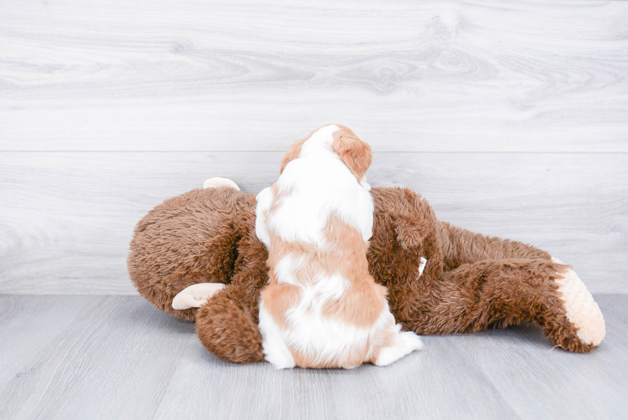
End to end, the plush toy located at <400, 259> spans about 55.0cm.
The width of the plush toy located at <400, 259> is 24.1cm.
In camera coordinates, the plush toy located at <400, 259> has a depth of 72.7cm.
